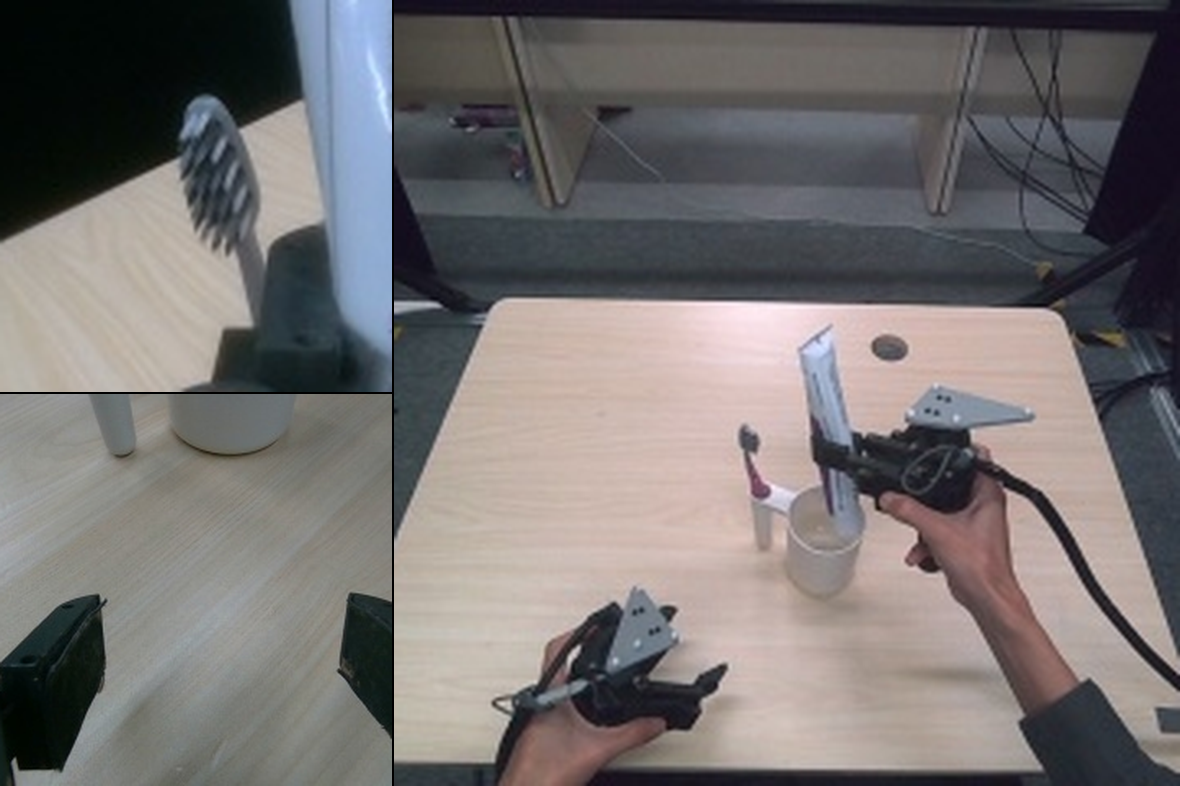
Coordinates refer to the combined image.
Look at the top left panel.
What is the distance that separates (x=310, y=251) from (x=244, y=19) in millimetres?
586

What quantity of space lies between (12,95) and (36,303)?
203 mm

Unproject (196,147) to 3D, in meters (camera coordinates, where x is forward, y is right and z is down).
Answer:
(0.148, 0.001, -0.009)

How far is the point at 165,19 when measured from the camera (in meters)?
0.632

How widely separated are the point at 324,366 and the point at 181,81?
1.925ft

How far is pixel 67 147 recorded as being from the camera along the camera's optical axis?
0.627 m

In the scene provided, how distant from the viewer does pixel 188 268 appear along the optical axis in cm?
44.3

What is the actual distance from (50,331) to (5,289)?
6.6 cm

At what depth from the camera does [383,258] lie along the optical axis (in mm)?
75

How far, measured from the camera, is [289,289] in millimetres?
85

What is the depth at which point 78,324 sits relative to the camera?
42.9 cm

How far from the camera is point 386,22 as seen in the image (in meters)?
0.069

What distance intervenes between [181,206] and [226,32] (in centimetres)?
21.0

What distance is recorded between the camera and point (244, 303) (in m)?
0.400

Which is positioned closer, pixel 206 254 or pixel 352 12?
pixel 352 12

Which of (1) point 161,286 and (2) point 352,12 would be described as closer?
(2) point 352,12

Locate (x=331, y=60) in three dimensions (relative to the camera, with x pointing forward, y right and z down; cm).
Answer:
(7.4, 1.3, -1.3)

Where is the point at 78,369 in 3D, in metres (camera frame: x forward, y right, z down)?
(0.396, -0.059, 0.089)

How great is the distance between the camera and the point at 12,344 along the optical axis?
43.1cm
